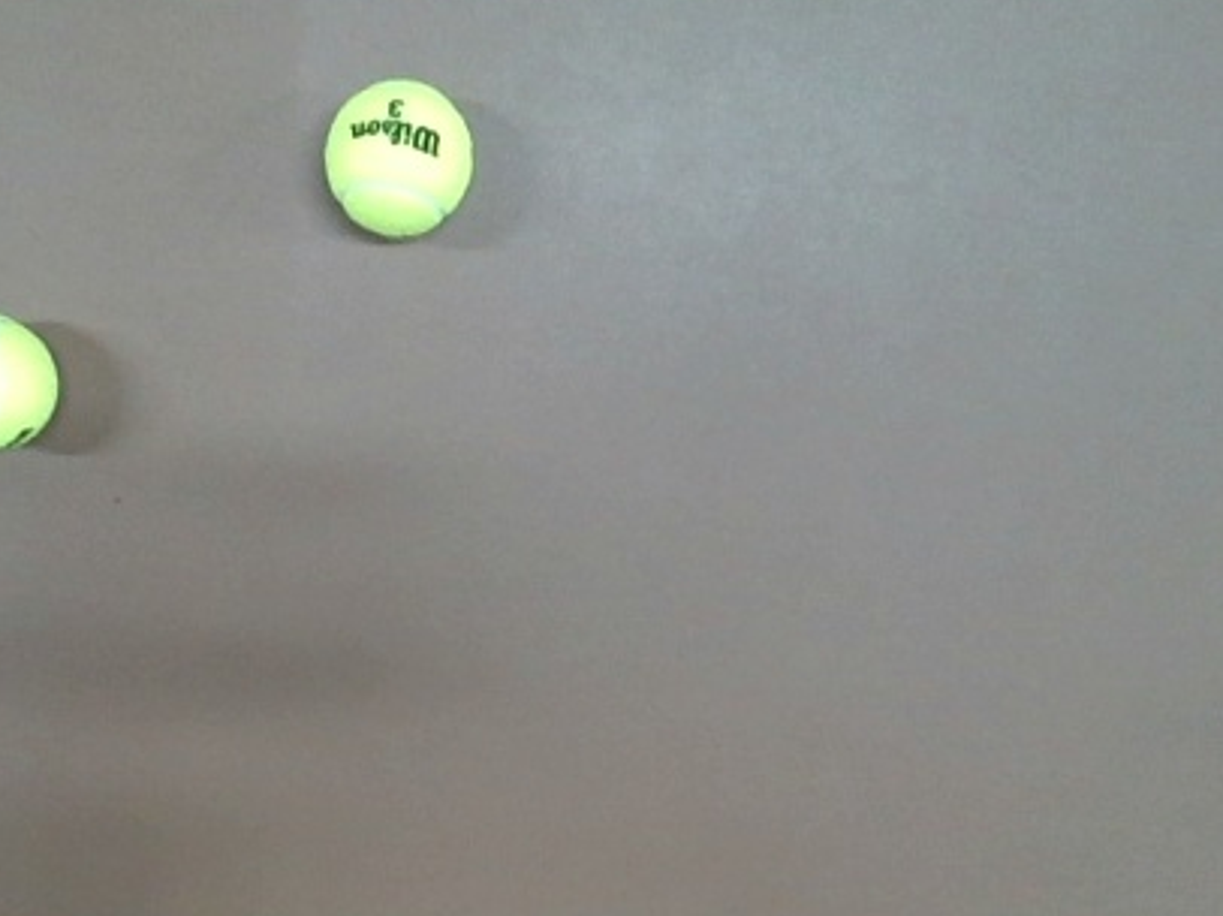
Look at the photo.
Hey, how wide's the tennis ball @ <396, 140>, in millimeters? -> About 66 mm across.
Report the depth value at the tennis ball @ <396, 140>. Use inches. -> 20.3 in from the camera.
